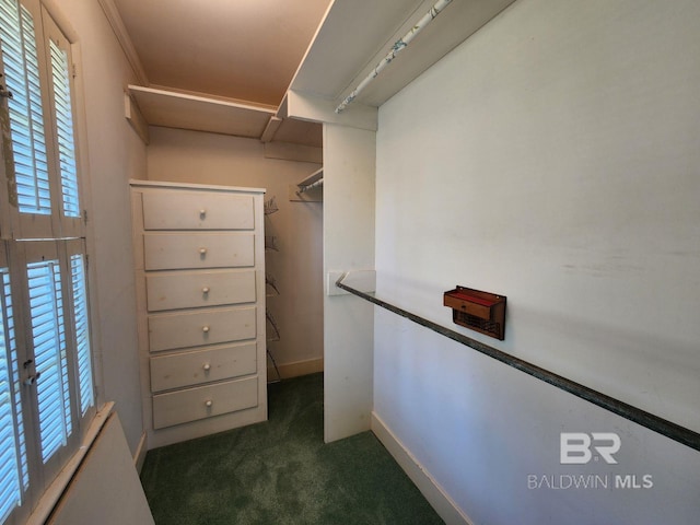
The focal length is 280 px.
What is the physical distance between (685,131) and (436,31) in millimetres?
884

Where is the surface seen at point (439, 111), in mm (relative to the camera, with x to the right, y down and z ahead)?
(416, -706, 1319)

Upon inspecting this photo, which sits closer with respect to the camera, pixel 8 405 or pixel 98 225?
pixel 8 405

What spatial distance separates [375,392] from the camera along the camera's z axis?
198cm

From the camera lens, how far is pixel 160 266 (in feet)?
5.81

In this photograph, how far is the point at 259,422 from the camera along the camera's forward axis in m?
2.09

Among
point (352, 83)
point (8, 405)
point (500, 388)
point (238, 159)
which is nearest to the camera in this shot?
point (8, 405)

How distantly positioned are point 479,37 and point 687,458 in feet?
4.70

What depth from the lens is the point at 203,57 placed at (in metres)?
1.77

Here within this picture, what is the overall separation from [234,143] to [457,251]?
83.3 inches

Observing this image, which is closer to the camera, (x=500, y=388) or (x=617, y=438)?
(x=617, y=438)

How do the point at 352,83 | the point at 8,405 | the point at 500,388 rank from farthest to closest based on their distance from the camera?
the point at 352,83 > the point at 500,388 > the point at 8,405

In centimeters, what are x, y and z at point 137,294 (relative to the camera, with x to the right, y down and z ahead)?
(-129, 20, 171)

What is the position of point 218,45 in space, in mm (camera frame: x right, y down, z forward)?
(-772, -1271, 1657)

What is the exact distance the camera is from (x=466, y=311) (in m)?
1.09

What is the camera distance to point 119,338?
143cm

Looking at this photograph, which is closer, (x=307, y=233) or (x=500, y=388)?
(x=500, y=388)

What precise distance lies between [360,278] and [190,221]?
3.76 feet

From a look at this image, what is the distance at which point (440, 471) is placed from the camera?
4.62 feet

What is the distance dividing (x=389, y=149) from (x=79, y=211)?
1473mm

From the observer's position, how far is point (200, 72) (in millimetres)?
1935

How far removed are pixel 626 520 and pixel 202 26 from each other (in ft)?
8.43

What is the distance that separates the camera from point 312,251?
2.77 meters
